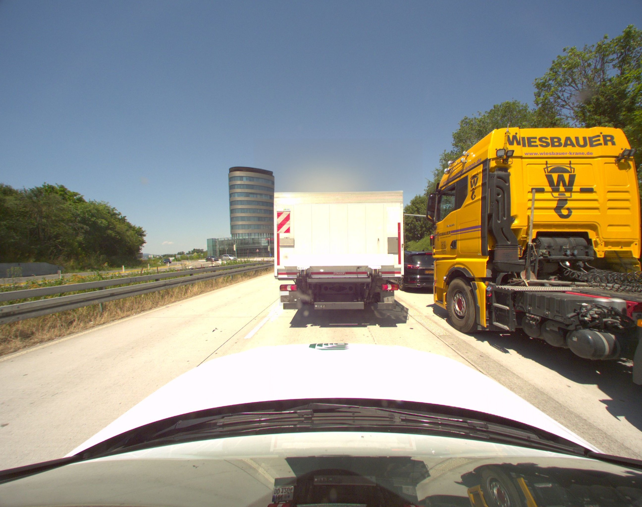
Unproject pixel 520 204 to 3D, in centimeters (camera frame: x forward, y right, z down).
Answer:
(398, 323, -78)

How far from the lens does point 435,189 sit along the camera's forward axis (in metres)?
5.96

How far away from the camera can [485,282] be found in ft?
13.0

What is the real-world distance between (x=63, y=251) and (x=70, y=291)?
30.6 meters

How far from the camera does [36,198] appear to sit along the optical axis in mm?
23117

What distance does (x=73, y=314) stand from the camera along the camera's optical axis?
5.78 meters

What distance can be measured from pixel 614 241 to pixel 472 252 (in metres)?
2.17

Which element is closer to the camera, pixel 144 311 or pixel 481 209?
pixel 481 209

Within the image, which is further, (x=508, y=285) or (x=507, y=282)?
(x=507, y=282)

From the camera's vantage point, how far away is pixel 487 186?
4.01 meters

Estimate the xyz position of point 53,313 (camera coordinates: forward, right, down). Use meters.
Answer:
(4.92, -5.57, 1.23)

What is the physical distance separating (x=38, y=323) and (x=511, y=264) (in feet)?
30.4

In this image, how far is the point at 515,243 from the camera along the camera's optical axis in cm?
409

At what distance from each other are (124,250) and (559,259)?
198ft

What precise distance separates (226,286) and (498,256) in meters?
11.0

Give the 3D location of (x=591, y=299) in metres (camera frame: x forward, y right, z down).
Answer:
(2.72, 3.01, 0.53)

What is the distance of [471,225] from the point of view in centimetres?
433

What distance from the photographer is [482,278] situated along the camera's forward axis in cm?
421

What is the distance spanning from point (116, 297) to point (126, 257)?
49503 millimetres

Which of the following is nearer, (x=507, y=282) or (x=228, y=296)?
(x=507, y=282)

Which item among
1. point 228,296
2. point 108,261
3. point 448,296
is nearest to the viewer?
point 448,296

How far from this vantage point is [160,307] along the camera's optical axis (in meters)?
7.17

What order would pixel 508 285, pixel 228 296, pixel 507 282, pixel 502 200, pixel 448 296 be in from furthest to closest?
pixel 228 296
pixel 448 296
pixel 507 282
pixel 502 200
pixel 508 285
